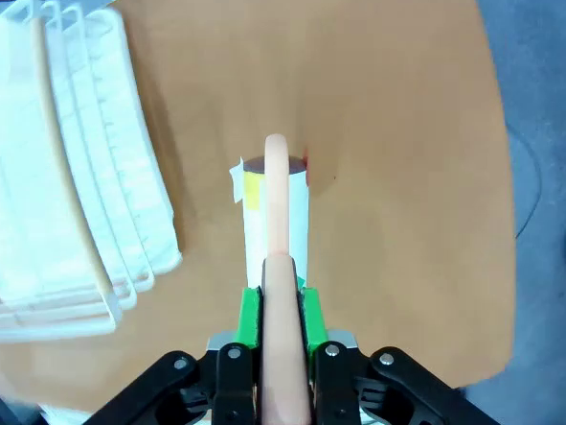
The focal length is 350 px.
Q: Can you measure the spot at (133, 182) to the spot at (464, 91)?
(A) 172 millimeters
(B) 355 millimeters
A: (B) 355 millimeters
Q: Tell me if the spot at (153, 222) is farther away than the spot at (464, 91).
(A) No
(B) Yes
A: (B) Yes
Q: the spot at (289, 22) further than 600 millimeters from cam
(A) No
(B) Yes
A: (A) No
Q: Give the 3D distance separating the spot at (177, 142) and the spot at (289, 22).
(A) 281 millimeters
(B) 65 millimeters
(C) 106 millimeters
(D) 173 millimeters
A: (D) 173 millimeters
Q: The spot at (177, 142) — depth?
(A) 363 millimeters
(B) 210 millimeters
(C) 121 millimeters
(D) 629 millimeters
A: (A) 363 millimeters
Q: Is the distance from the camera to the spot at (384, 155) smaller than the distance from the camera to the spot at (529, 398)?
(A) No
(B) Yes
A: (B) Yes
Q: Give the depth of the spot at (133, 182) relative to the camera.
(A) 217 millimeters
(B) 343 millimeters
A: (B) 343 millimeters
